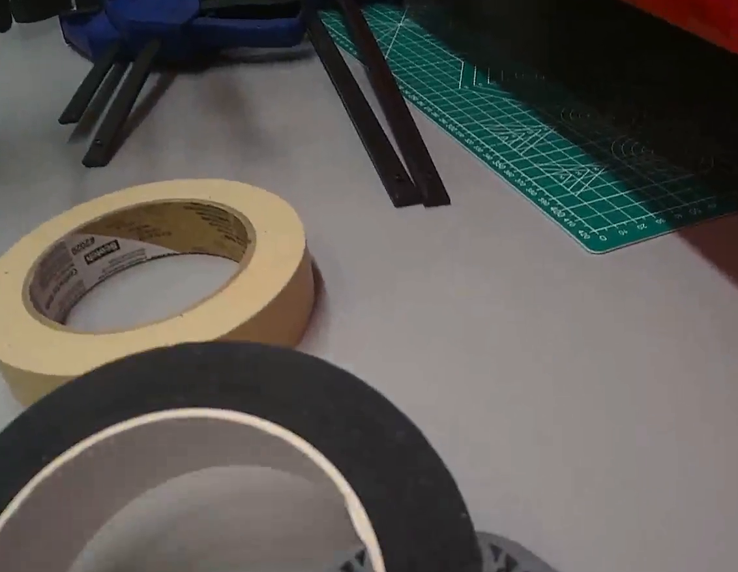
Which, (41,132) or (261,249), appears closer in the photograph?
(261,249)

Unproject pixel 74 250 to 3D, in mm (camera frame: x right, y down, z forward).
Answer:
(-112, -15, 246)

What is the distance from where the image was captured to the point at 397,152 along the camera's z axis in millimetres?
331

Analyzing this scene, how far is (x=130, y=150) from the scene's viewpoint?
14.26 inches

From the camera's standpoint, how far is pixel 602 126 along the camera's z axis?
1.112 ft

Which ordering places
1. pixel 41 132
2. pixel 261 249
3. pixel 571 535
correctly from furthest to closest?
pixel 41 132 > pixel 261 249 > pixel 571 535

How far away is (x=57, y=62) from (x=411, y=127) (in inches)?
14.05

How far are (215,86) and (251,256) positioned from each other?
252 millimetres

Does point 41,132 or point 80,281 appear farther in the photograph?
point 41,132

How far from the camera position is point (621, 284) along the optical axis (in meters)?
0.23

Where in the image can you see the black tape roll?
(182,386)

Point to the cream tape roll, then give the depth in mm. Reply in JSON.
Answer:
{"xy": [146, 279], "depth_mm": 258}

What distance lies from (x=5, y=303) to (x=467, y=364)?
15.4 centimetres

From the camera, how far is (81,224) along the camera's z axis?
0.817ft

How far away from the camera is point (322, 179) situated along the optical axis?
1.030ft

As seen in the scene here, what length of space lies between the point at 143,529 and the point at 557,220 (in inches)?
7.75

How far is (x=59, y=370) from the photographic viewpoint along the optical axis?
181 millimetres

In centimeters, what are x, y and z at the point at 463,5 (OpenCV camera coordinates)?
(7.8, -24.0, 54.9)

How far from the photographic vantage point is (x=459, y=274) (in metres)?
0.24
